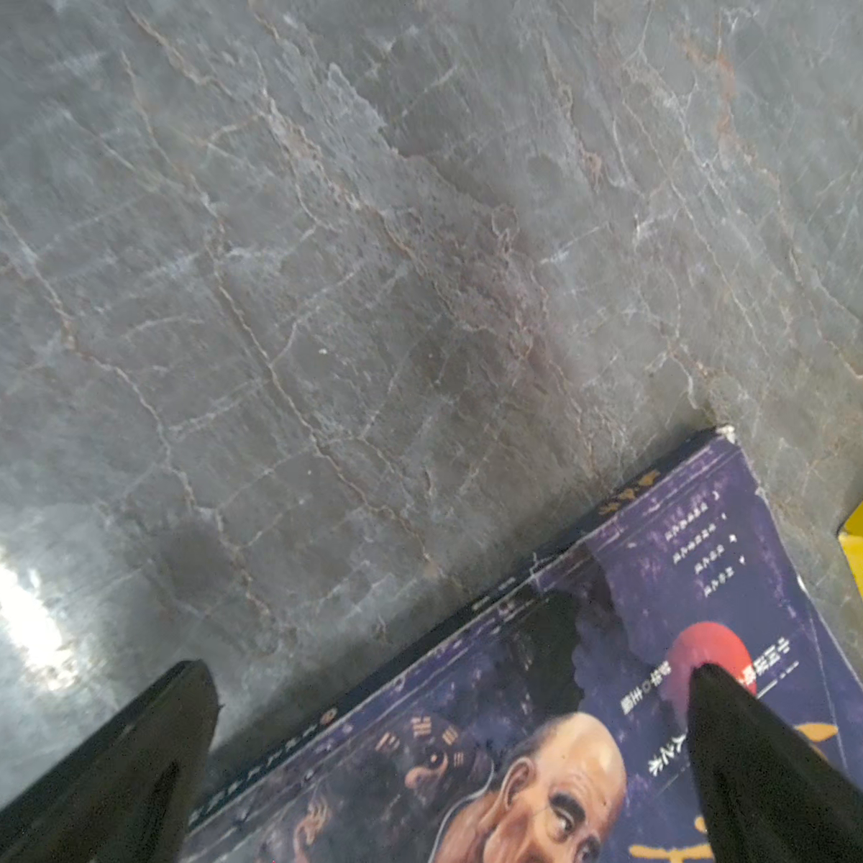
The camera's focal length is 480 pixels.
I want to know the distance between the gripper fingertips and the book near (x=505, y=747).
5.9 cm

